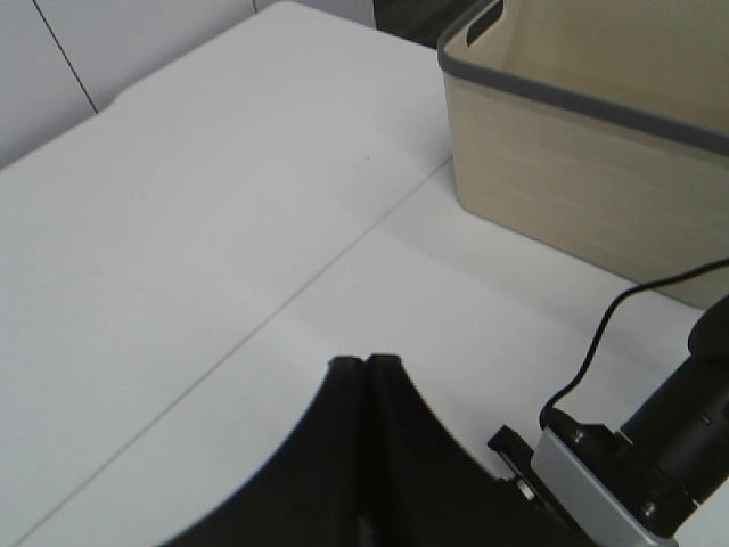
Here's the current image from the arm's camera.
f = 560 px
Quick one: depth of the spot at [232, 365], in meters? 0.601
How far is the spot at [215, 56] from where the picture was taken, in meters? 1.051
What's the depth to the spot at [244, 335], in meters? 0.623
